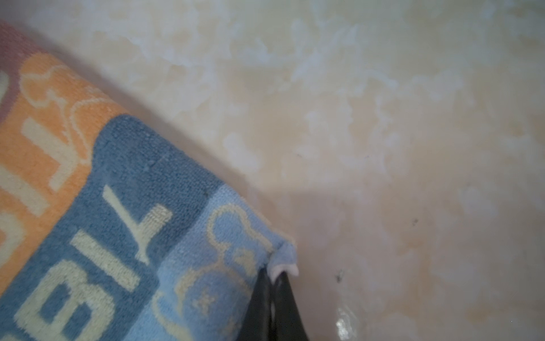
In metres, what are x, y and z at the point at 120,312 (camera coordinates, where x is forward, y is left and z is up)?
(0.091, 0.072, -0.063)

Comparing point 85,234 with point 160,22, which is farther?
point 160,22

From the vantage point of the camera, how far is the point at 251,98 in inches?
4.47

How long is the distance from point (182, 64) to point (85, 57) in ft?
0.206

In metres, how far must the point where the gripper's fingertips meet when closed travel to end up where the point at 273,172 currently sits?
0.051

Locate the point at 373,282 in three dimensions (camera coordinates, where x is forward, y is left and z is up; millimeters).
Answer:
(98, -53, -54)

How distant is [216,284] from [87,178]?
8.3cm

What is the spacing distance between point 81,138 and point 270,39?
0.378 ft

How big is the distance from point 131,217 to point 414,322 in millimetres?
147

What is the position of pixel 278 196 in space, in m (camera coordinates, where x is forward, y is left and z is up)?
(0.105, -0.004, -0.013)

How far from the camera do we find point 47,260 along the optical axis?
94 mm

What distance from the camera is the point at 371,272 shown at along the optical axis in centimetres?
9.9

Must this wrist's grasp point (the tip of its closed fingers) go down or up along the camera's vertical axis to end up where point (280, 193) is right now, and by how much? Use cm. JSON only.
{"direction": "up", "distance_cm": 3.8}

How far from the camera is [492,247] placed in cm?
9.8

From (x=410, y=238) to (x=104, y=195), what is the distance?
0.158 metres

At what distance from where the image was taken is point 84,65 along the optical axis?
120 millimetres

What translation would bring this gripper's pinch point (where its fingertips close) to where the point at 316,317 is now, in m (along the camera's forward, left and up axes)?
(0.002, -0.024, -0.019)

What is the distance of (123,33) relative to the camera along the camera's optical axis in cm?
12.2

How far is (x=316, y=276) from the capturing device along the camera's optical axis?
99mm

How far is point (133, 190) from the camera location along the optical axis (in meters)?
0.092

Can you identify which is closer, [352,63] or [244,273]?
[244,273]

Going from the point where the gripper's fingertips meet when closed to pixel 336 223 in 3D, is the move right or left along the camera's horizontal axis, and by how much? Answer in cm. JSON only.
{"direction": "right", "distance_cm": 3.6}

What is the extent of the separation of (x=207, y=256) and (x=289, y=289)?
39mm

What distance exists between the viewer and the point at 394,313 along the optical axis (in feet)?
0.314
